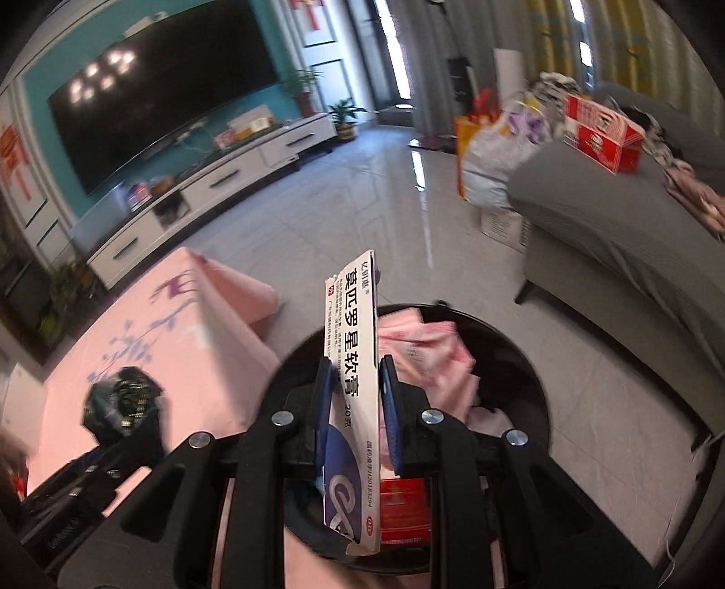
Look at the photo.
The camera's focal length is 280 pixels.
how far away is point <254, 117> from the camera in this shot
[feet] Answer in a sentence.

The depth is 5.6ft.

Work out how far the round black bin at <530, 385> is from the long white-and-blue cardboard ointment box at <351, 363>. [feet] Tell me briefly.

Roughly 0.5ft.

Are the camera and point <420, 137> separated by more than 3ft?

yes

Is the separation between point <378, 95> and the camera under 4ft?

no

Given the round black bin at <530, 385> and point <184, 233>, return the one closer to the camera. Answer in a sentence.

The round black bin at <530, 385> is the nearer one.

